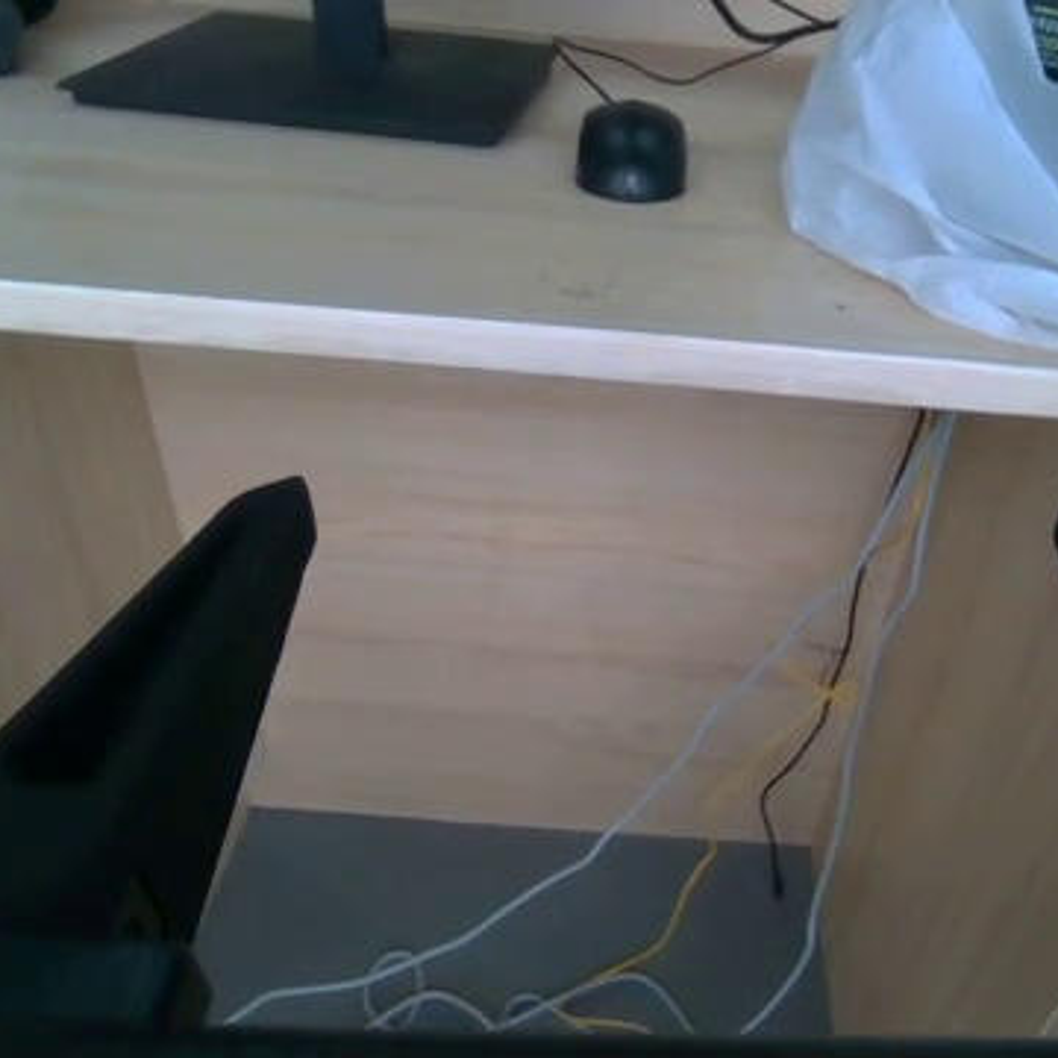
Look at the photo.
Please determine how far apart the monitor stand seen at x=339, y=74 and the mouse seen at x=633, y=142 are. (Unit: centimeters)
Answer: 19.9 cm
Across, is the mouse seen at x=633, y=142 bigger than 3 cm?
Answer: yes
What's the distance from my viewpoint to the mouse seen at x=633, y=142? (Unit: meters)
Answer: 0.406 m
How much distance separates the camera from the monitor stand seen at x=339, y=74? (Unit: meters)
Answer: 0.505 m
